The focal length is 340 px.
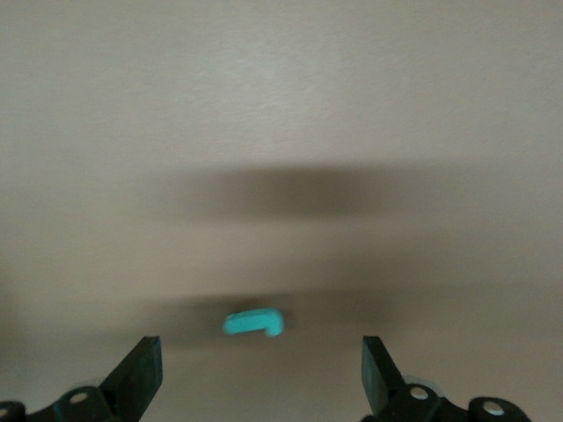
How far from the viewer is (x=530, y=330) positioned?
8.27 inches

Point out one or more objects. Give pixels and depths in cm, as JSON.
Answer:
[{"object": "small teal hooked foam letter", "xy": [254, 322], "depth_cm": 20.2}]

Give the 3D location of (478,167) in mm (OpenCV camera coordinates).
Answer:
(109, -26, 189)

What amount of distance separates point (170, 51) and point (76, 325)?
175mm

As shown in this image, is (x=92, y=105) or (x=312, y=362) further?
(x=312, y=362)

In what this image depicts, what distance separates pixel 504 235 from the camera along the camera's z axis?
19.7 cm

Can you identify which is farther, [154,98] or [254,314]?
[254,314]

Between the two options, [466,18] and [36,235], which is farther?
[36,235]

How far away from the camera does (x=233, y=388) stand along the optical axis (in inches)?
8.71

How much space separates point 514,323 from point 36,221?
0.968 feet

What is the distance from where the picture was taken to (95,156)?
7.47 inches

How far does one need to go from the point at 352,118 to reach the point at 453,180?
67mm

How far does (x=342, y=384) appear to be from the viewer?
22.0cm

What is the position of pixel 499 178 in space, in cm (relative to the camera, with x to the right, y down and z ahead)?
(12.1, -2.0, 19.0)

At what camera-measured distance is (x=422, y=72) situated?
0.18 meters

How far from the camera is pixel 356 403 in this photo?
22.2cm

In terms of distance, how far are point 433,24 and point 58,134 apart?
0.686ft

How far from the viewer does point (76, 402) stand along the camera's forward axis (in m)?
0.10
